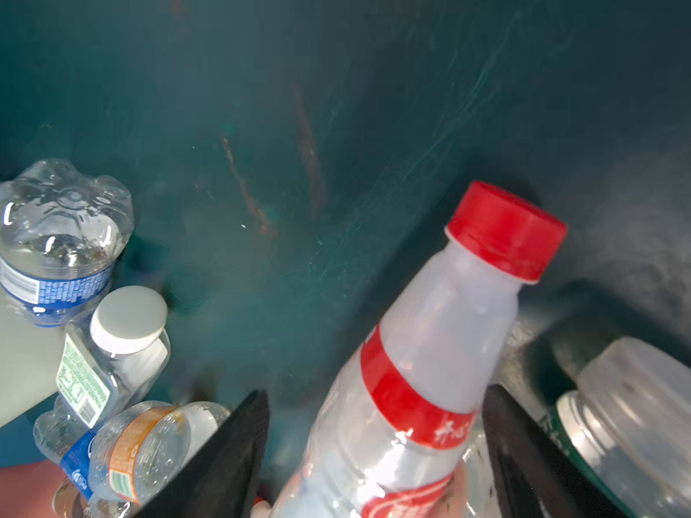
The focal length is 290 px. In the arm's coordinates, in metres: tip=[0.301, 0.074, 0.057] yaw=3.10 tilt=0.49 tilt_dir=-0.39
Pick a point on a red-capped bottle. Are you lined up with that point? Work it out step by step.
Red-capped bottle: at (420, 359)
Where the gripper would land: (365, 399)
Offset right in the picture ≈ 0.016 m
Offset up in the picture ≈ 0.017 m
Picture right, in the arm's axes = (cos(yaw), sin(yaw)) = (cos(3.10), sin(3.10)) = (-0.999, 0.042)
Picture up, in the arm's axes = (-sin(yaw), cos(yaw)) = (-0.042, -0.999)
Move = offset right × picture right + offset up × picture up = 0.016 × (-0.999, 0.042) + 0.017 × (-0.042, -0.999) = (-0.017, -0.016) m
Target = tip + move = (0.301, 0.074) + (-0.017, -0.016) = (0.284, 0.058) m
Distance to move = √((-0.017)² + (-0.016)²) = 0.023 m
Lined up (within 0.02 m)? 0.023 ≥ 0.02, so no
